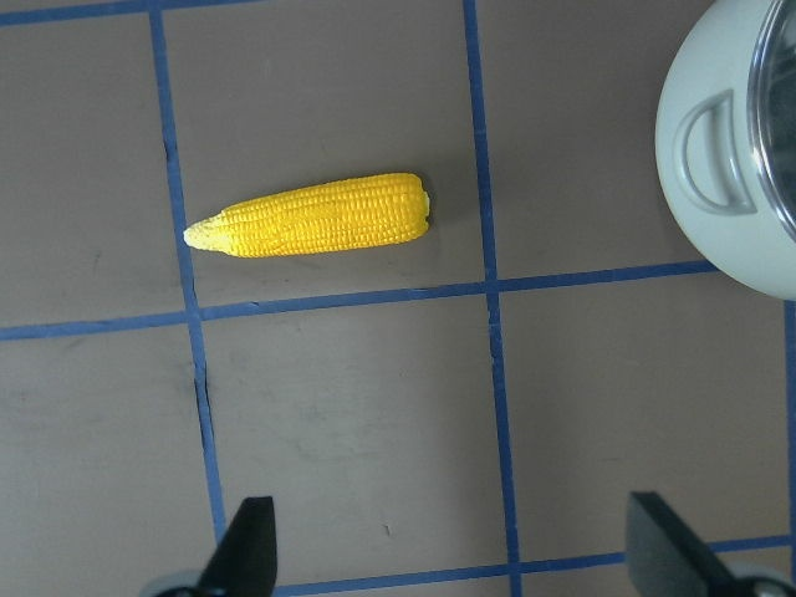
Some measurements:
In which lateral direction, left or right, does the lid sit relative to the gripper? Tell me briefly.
The lid is positioned to the gripper's right.
